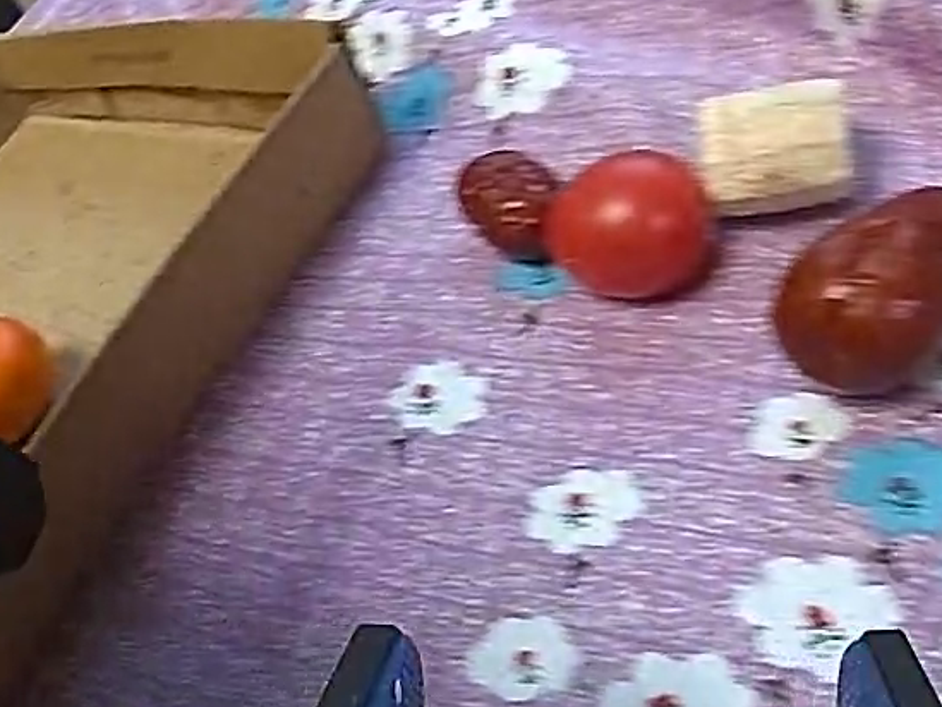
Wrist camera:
Operator: Within the frame, could more equal-width items be lined up side by side to the left of the cherry tomato at 639,232 than to its right?
Robot: yes
Operator: Hit the cherry tomato at 639,232 sideways toward the farthest side edge of the frame. Which way is that, right or left?
Robot: left
